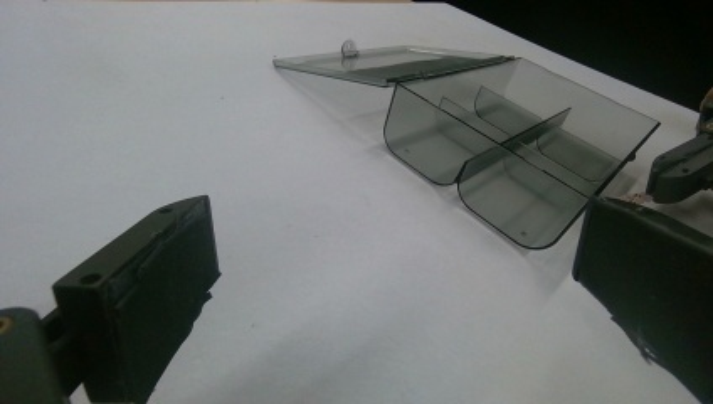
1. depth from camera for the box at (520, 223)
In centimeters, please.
About 20.3 cm from the camera.
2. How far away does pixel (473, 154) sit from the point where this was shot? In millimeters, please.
Approximately 199 mm.
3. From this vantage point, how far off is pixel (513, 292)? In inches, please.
It's about 6.8 in away.
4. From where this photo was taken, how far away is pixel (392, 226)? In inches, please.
7.5 in from the camera.
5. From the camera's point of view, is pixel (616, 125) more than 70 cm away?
No
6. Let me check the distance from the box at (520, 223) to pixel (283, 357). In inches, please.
Roughly 5.7 in.
